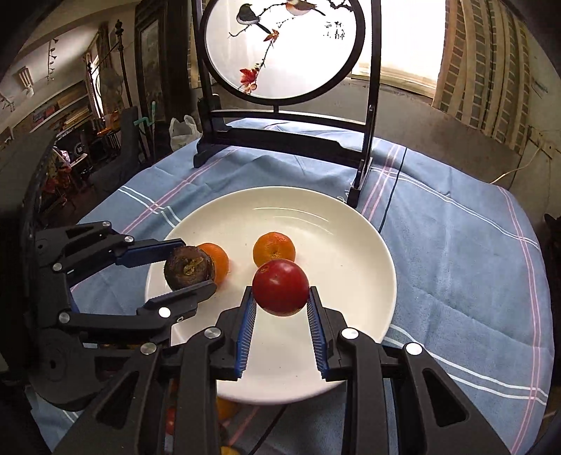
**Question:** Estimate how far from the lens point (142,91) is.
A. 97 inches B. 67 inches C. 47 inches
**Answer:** C.

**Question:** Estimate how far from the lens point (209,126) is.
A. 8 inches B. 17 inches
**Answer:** B.

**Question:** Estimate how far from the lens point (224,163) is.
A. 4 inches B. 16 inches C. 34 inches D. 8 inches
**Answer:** B.

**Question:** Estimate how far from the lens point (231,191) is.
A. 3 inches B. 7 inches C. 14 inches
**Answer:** C.

